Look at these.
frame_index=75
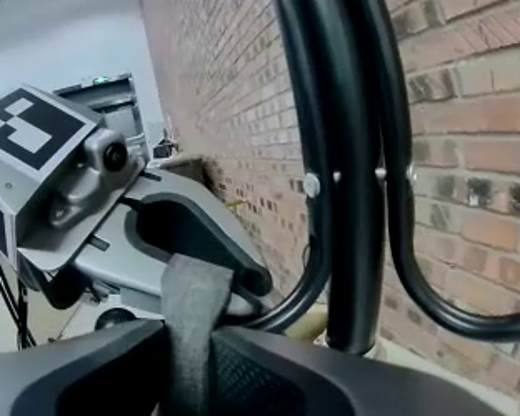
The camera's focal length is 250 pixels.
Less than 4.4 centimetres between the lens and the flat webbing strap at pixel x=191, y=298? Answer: no
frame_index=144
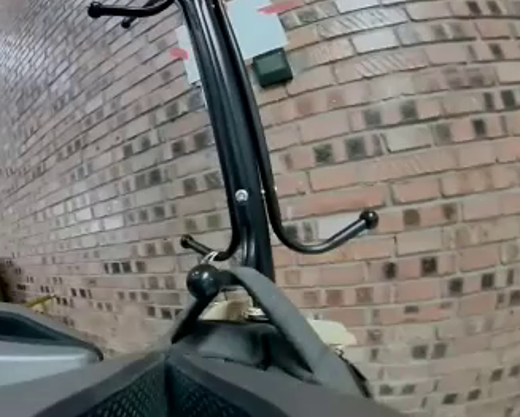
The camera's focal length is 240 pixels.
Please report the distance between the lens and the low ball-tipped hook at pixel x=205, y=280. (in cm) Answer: about 13.1 centimetres
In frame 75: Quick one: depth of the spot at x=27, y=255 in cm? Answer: about 8.8 centimetres
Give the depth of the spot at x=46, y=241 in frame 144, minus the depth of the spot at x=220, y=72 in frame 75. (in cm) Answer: -38.7 centimetres
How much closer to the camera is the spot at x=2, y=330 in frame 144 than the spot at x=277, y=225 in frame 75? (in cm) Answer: 101.3 centimetres
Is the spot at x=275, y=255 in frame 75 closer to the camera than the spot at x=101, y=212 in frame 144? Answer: no
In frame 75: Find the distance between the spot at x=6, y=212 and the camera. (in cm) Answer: about 7.3 centimetres
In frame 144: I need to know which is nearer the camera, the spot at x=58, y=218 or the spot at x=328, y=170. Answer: the spot at x=328, y=170
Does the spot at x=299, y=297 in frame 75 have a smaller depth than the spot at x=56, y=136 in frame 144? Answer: yes
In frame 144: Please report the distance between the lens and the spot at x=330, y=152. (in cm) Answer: about 59.8 centimetres
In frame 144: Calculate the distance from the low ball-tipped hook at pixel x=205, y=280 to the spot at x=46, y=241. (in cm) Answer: about 123.1 centimetres
